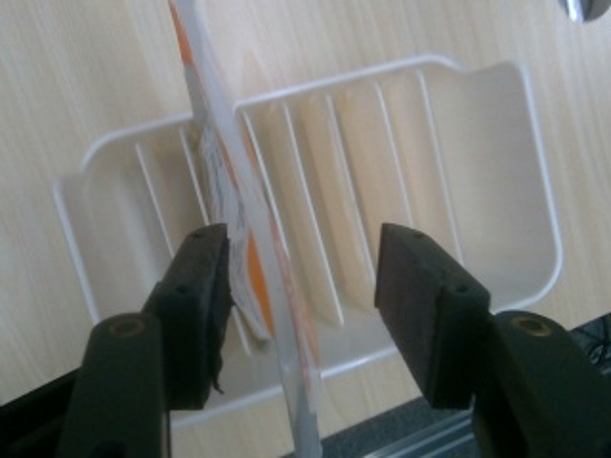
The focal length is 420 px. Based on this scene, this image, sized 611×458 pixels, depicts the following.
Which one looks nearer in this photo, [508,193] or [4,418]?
[4,418]

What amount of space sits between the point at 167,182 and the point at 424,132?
0.593ft

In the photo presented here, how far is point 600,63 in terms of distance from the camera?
1.106 feet

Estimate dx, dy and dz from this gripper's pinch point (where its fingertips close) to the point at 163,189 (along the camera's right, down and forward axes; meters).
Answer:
(-0.091, -0.032, 0.150)

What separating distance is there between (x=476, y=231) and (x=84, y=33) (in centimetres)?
27.5

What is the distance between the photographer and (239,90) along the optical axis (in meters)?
0.272

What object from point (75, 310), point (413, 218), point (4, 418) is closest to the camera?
point (4, 418)

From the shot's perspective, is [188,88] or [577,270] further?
[577,270]

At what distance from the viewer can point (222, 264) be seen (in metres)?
0.091

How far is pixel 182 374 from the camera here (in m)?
0.074

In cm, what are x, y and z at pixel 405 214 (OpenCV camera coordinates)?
(7.0, -1.0, 30.4)

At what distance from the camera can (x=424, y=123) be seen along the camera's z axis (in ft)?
0.979

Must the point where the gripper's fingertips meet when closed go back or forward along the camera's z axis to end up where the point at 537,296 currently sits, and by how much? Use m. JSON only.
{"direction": "forward", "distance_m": 0.115}

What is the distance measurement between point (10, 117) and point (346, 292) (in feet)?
0.811

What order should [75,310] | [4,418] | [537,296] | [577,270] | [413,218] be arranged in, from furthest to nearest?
[577,270]
[413,218]
[75,310]
[537,296]
[4,418]

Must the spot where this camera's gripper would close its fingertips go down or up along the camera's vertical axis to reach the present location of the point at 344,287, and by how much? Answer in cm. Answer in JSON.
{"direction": "down", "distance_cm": 3.5}

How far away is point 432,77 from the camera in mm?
265

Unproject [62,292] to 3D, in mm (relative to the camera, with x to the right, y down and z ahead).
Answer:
(-157, 41, 253)

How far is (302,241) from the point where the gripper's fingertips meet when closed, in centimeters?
17.5

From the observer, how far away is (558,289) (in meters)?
0.344

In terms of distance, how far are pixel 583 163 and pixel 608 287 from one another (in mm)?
103

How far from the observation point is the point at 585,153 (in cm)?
34.1

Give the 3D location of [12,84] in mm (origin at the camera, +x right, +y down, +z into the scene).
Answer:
(-180, -89, 238)

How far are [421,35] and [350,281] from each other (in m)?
0.181

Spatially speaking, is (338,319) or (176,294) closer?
(176,294)

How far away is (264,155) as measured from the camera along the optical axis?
276mm

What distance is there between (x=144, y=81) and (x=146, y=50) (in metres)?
0.019
